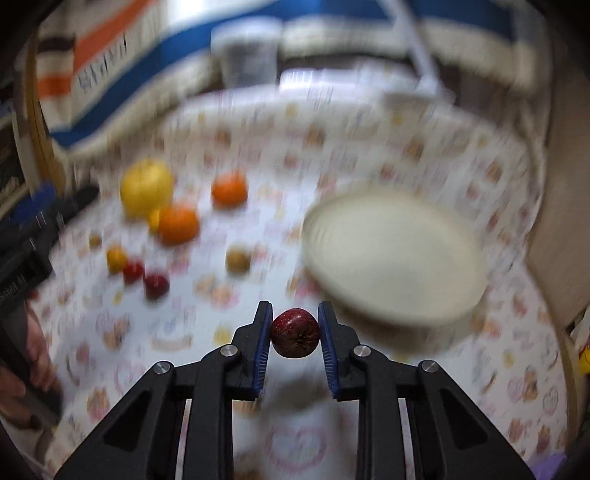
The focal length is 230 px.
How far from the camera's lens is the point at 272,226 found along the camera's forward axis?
258 mm

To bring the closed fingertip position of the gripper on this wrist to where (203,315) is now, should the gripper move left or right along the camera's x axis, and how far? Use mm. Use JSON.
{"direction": "left", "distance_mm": 76}

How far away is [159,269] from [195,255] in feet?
0.141

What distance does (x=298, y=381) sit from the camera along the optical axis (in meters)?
0.130

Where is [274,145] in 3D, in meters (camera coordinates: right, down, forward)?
(-0.028, -0.142, 0.286)

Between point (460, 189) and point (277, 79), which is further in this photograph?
point (277, 79)

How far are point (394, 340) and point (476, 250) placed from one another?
0.458 ft

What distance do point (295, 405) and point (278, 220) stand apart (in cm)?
20.1

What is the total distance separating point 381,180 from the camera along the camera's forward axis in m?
0.286

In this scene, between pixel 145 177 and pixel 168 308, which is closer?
pixel 168 308

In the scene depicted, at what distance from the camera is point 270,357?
144 mm

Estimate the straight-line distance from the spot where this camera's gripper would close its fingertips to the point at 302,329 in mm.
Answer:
24

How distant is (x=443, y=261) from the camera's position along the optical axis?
0.198 m

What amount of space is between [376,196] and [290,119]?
150 mm

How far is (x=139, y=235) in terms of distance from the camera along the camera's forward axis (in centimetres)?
25.6

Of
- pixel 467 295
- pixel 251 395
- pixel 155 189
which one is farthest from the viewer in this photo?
pixel 155 189

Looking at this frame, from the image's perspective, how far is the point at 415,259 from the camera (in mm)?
203

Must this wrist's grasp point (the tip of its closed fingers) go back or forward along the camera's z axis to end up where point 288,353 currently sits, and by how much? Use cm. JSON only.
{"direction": "back", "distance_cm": 2.3}

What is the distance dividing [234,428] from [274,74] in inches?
15.66

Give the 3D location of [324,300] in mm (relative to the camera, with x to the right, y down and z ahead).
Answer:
(24, 41, 180)

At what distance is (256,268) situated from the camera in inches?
8.22

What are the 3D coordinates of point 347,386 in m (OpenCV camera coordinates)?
(0.018, 0.047, 0.066)

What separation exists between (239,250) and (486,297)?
0.856 feet

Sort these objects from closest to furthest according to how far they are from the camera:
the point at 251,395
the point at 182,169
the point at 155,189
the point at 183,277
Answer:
the point at 251,395 → the point at 183,277 → the point at 155,189 → the point at 182,169

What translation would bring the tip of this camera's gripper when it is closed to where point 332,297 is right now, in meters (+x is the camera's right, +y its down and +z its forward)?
(0.029, 0.003, 0.052)

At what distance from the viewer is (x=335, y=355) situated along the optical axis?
3.07 inches

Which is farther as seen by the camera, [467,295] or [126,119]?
[126,119]
